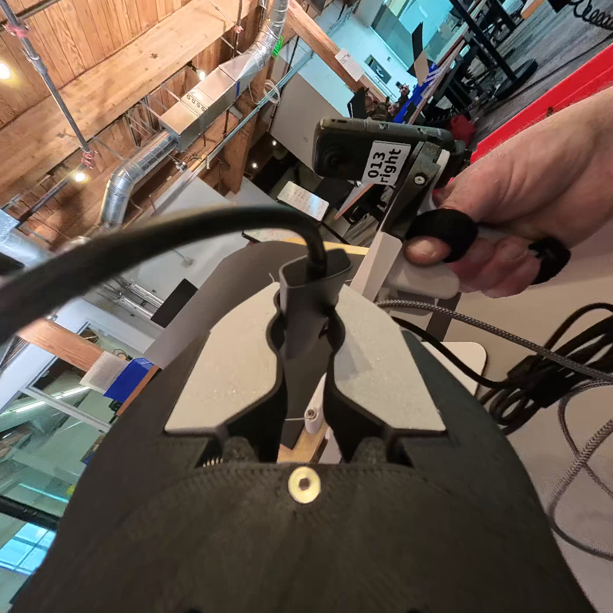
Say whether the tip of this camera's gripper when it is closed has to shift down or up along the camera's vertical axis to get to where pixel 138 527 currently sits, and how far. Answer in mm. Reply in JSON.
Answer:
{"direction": "down", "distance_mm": 48}

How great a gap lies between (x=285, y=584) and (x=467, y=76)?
5.256 meters

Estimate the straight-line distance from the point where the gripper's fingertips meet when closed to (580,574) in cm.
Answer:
28.8

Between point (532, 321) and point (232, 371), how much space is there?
394 mm

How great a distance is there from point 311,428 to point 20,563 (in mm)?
6615

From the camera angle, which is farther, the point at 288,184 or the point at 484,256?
the point at 288,184

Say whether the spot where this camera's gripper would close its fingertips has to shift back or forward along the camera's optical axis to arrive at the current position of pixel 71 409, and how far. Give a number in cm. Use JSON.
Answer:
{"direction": "forward", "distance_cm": 292.1}

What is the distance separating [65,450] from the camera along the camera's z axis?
4.254 metres

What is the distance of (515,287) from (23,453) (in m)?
6.333

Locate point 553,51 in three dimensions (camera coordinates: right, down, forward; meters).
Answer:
(2.417, -2.501, 2.520)

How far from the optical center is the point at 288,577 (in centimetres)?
3.9

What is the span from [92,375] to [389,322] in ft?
5.308

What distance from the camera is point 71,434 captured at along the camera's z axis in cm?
432.1

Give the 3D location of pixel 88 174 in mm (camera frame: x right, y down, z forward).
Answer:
(-2771, -1681, 3275)

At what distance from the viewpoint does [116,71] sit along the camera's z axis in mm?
2583

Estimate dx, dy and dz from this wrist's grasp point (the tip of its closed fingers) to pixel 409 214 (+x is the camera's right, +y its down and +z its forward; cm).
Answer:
(6.1, -4.4, 1.0)

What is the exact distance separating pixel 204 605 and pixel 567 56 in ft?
12.596

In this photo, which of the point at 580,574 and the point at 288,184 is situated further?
the point at 288,184

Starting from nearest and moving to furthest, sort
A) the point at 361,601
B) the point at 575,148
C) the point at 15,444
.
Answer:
the point at 361,601, the point at 575,148, the point at 15,444

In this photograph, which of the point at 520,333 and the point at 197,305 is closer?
the point at 520,333

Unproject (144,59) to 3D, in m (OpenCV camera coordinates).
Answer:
(-1.704, -2.596, 2.700)

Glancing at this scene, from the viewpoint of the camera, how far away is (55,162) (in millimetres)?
2372

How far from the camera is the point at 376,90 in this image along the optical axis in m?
3.766

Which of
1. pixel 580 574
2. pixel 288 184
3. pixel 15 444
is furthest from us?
pixel 15 444

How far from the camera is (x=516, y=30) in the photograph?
13.159 feet

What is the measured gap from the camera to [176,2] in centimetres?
285.2

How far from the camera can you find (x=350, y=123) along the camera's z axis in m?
0.201
